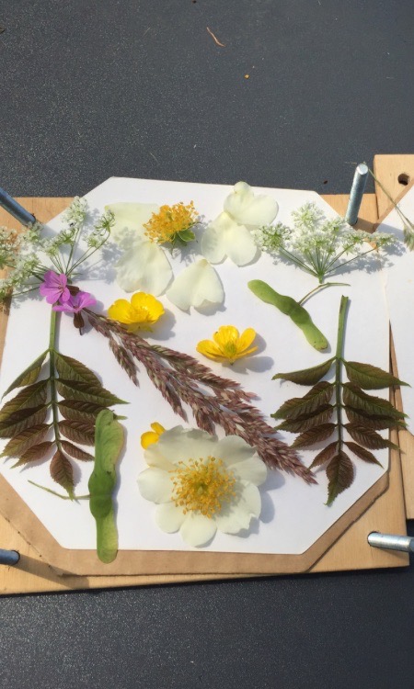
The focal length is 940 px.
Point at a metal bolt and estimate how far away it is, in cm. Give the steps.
Position in the image: (357, 193)
Edge pixels: (350, 224), (363, 163)
Size in pixels = √((363 - 350)² + (224 - 163)²) = 62 px
Physical size ≈ 2.6 cm
Depth = focal length × physical size / size in pixels = 940 × 2.6 / 62 = 39.4 cm
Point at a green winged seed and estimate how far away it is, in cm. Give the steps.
Position in the image: (105, 482)
Edge pixels: (103, 561), (107, 409)
Size in pixels = √((107 - 103)² + (561 - 409)²) = 152 px
Physical size ≈ 6.1 cm
Depth = focal length × physical size / size in pixels = 940 × 6.1 / 152 = 37.7 cm
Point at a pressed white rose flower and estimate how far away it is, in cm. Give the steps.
Position in the image: (202, 484)
Edge pixels: (146, 468), (260, 501)
Size in pixels = √((260 - 146)² + (501 - 468)²) = 119 px
Physical size ≈ 4.7 cm
Depth = focal length × physical size / size in pixels = 940 × 4.7 / 119 = 37.1 cm
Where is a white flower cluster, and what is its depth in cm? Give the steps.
Position in the image: (318, 242)
Edge pixels: (254, 234), (390, 243)
Size in pixels = √((390 - 254)² + (243 - 234)²) = 136 px
Physical size ≈ 5.8 cm
Depth = focal length × physical size / size in pixels = 940 × 5.8 / 136 = 40.1 cm
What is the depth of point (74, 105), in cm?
44.5
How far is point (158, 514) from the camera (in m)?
0.375
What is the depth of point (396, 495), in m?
0.386
